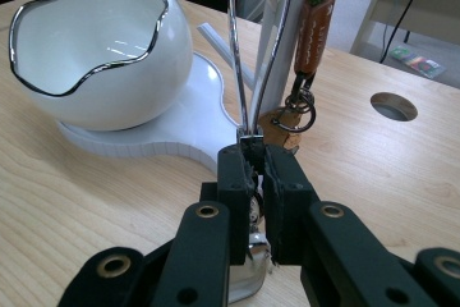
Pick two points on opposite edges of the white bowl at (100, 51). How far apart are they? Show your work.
Real size ≈ 12.7 cm
Edges: (10, 65), (191, 65)
Apparent size = 191 − 10 = 181 px
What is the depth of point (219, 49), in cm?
16.6
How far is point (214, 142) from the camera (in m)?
0.24
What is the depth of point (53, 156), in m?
0.23
